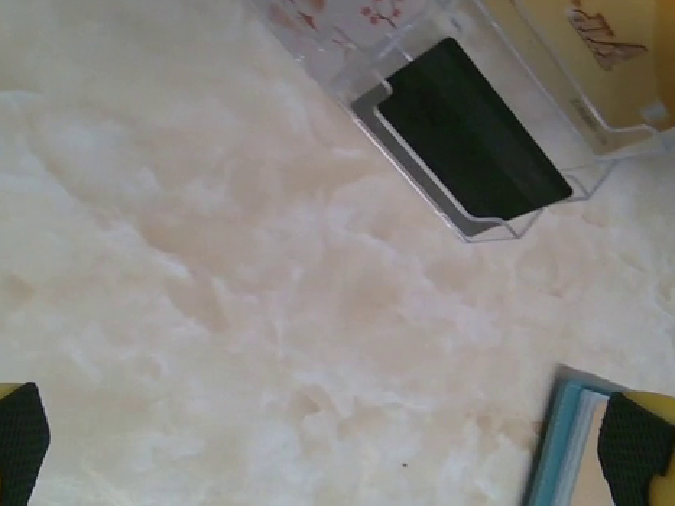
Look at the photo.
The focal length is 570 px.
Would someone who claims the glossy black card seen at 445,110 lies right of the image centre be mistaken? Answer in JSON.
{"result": "no"}

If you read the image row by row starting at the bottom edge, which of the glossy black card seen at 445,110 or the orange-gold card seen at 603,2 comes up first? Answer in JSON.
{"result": "the glossy black card"}

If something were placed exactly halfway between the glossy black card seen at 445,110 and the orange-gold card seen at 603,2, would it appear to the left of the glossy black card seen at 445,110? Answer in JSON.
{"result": "no"}

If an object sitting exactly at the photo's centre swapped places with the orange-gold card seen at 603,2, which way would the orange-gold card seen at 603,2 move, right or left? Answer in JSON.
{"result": "left"}

